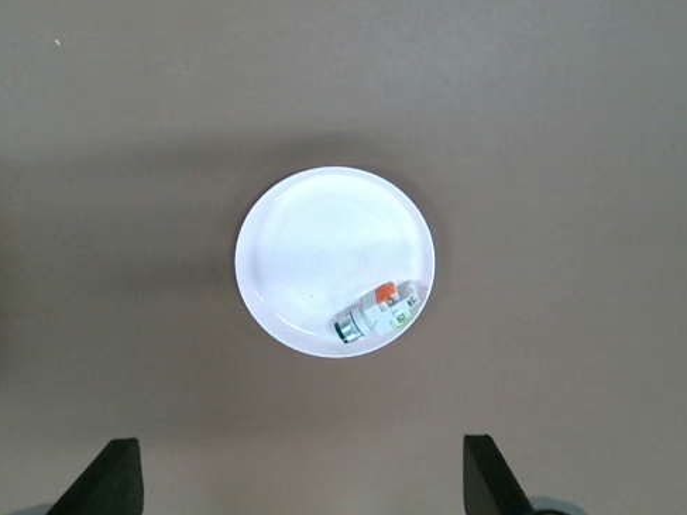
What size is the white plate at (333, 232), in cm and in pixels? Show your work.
Actual span ≈ 18.4 cm
Edge pixels: (236, 262), (433, 262)
Span in the image = 433 - 236 = 197 px
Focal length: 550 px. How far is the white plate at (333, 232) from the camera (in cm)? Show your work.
Depth = focal length · actual span / span in the image = 550 · 18.4 / 197 = 51.4 cm
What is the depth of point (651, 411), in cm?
56.1
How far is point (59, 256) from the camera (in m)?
0.523
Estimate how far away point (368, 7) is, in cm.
45.9
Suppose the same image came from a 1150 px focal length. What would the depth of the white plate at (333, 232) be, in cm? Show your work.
Depth = focal length · actual span / span in the image = 1150 · 18.4 / 197 = 107.4 cm
